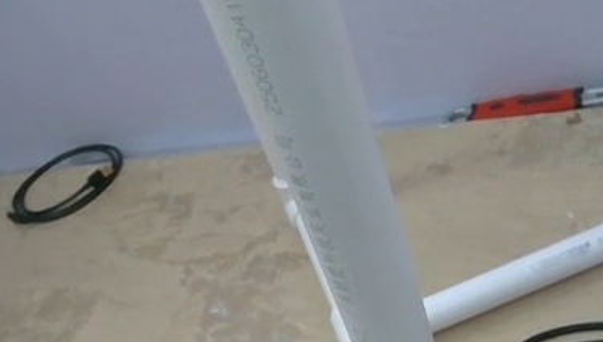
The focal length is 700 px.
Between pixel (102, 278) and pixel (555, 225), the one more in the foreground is pixel (555, 225).
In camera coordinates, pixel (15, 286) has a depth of 724mm.
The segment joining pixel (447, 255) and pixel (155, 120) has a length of 444mm.
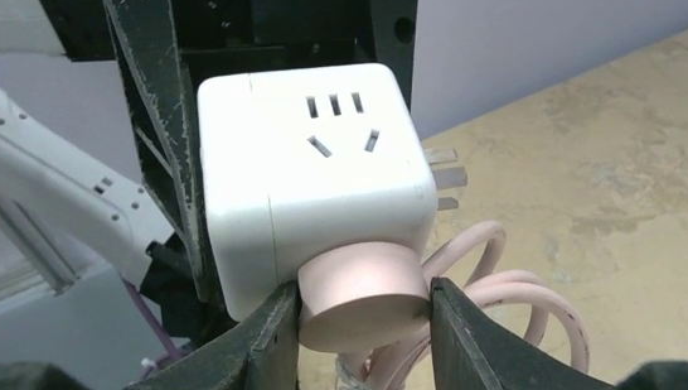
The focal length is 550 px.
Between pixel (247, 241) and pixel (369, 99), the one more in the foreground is pixel (247, 241).
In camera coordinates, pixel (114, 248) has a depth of 437mm.
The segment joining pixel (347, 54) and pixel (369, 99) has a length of 61mm.
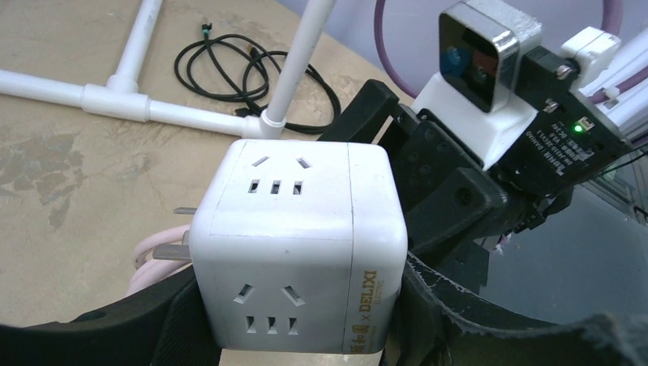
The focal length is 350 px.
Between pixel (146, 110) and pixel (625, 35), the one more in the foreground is pixel (146, 110).
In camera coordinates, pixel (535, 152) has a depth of 195mm.
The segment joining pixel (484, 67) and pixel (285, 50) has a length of 535mm.
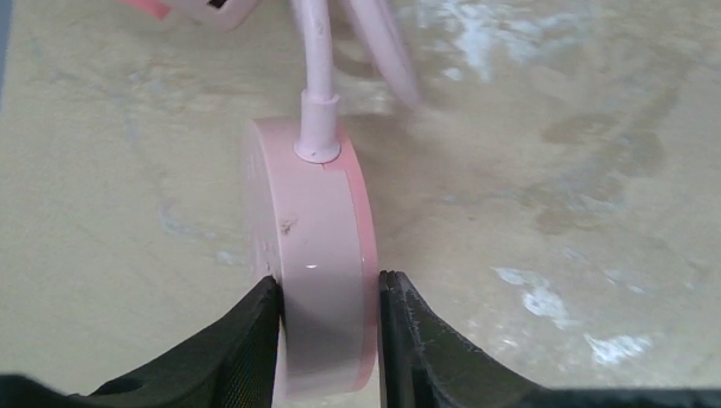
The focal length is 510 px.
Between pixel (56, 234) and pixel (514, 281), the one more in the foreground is pixel (514, 281).
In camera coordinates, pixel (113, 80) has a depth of 248mm.
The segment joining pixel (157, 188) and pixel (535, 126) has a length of 180mm.
